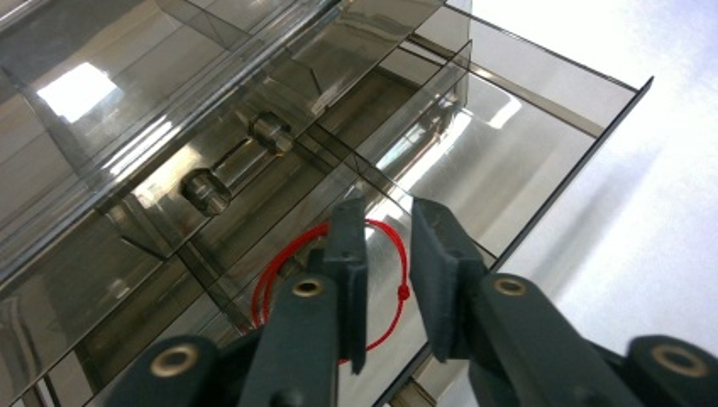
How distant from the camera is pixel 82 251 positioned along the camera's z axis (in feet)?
0.296

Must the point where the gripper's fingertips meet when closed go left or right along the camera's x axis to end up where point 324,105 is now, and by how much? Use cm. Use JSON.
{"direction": "left", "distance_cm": 2.1}

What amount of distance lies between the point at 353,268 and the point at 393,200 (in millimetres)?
117

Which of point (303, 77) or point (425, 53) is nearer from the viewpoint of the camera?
point (303, 77)

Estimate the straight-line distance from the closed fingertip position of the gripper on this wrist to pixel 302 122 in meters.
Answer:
0.044

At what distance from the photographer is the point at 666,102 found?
0.614 feet

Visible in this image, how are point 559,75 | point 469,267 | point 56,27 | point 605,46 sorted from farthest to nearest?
1. point 605,46
2. point 56,27
3. point 559,75
4. point 469,267

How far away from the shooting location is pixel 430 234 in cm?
8.4

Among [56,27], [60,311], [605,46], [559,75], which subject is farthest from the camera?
[605,46]

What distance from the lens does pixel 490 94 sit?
212 millimetres

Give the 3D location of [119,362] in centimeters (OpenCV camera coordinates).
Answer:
(-11.2, 7.4, 17.1)

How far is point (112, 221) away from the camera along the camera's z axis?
0.092m

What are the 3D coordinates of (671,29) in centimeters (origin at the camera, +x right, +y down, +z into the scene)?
(18.0, -10.0, 21.0)

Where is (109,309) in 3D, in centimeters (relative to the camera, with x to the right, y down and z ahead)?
(-7.3, 3.1, 10.6)

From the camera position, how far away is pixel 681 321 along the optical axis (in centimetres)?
13.9

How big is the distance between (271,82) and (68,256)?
6.7 cm

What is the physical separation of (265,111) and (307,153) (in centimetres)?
9.6

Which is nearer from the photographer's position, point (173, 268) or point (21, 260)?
point (21, 260)

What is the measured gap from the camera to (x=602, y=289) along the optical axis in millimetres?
150

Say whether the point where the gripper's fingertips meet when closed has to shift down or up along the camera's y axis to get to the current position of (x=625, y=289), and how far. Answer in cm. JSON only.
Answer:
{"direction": "down", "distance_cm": 2.7}

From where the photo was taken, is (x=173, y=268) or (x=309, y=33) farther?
(x=173, y=268)

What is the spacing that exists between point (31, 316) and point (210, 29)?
0.118 meters

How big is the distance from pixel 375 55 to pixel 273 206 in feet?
0.322

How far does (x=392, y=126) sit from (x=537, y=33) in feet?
0.460

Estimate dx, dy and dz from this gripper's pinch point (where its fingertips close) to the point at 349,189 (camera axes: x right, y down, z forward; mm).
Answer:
(-14, -14, 54)

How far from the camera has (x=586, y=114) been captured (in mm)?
140

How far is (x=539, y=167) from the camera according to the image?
183 millimetres
